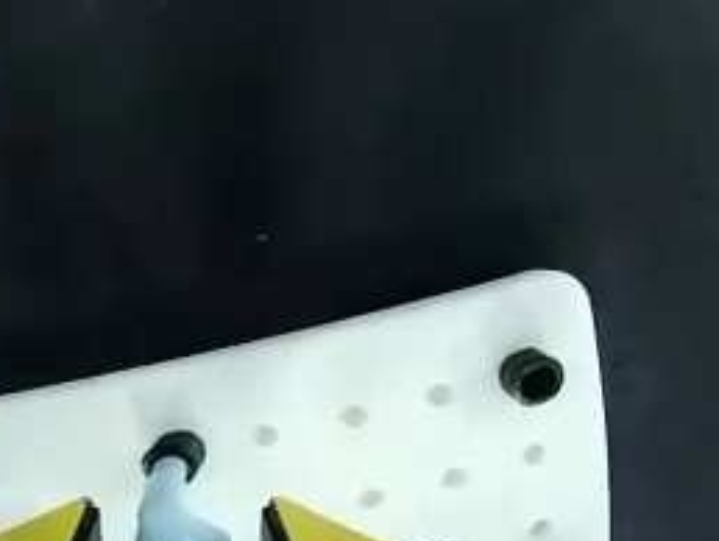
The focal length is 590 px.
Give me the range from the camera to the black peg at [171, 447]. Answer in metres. About 0.114 m.
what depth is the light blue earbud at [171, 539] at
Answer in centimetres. It's about 9.1 cm away.
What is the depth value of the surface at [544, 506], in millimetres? Close to 129 mm.
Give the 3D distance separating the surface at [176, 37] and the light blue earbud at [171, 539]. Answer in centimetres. Around 11.1 cm, point to point.
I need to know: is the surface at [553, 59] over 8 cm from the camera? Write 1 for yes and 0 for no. 1
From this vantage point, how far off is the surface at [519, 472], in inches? About 5.0 in.
